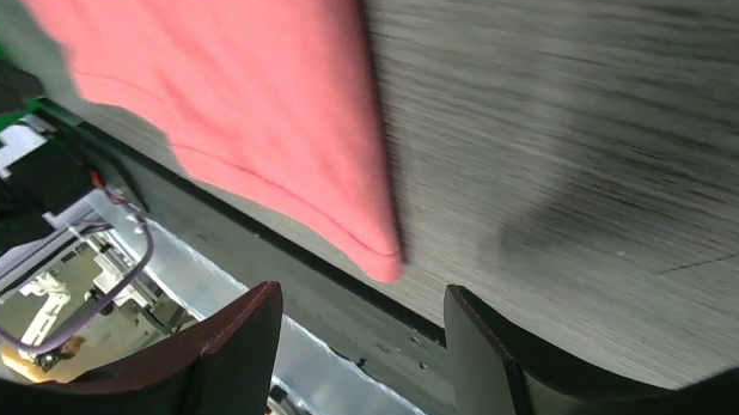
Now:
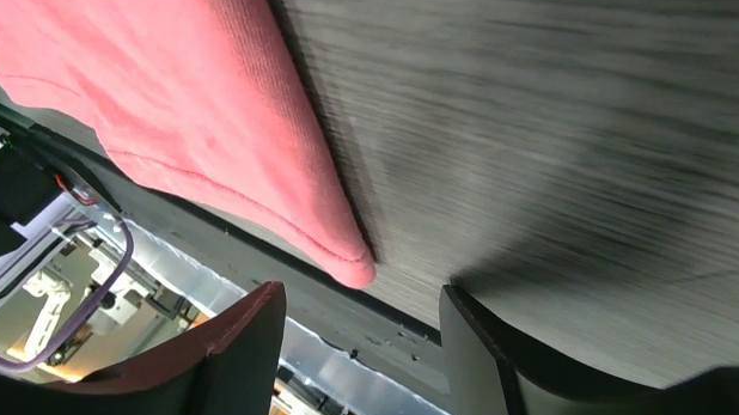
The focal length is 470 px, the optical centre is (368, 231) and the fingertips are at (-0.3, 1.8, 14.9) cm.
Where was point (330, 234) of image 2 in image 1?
[371, 228]
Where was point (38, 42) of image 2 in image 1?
[129, 44]
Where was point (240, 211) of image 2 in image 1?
[285, 207]
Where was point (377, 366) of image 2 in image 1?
[381, 376]
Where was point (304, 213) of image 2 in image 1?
[349, 208]
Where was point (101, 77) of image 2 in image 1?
[183, 77]
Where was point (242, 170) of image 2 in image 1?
[297, 167]
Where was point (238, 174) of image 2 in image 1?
[292, 171]
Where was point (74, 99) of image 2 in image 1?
[144, 98]
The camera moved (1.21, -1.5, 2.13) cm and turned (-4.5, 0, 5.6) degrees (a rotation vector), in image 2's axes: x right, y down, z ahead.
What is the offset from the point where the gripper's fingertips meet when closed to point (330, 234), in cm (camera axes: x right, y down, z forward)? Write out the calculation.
Match in image 1: (371, 228)
Lens distortion: small
With the camera's turn undone = (371, 228) rotated by (4.5, 0, -5.6) degrees = (369, 191)
Parallax in y = 191 - 234 = -43 px
Pixels from centre = 191 - 231 = -40 px
Depth = (focal length * move down - pixels from centre * move ahead) / parallax = (470 * (-1.5) - (-40) * 2.13) / (-43) = (-705 - (-85.2)) / (-43) = -619.8 / (-43) = 14.4 cm
Right of the camera = (x - centre x) * depth / focal length = (330 - 368) * 14.4 / 470 = -1.2 cm
Down from the camera = (y - centre y) * depth / focal length = (234 - 231) * 14.4 / 470 = 0.1 cm
From the fingertips = (right, down, depth) - fingertips = (-1.2, 0.1, 14.4) - (-0.3, 1.8, 14.9) = (-0.9, -1.7, -0.5) cm
Between the fingers? maybe
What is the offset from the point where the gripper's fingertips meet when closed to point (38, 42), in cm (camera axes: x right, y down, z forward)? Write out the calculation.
Match in image 1: (129, 44)
Lens distortion: small
With the camera's turn undone = (129, 44) rotated by (4.5, 0, -5.6) degrees = (102, 25)
Parallax in x = 102 - 38 = 64 px
Pixels from centre = 102 - 368 = -266 px
Depth = (focal length * move right - pixels from centre * move ahead) / parallax = (470 * 1.21 - (-266) * 2.13) / 64 = (568.7 - (-566.58)) / 64 = 1135.28 / 64 = 17.7 cm
Right of the camera ≈ -12.6 cm
Down from the camera ≈ -7.3 cm
From the fingertips = (right, down, depth) - fingertips = (-12.6, -7.3, 17.7) - (-0.3, 1.8, 14.9) = (-12.3, -9.1, 2.8) cm
Between the fingers? no
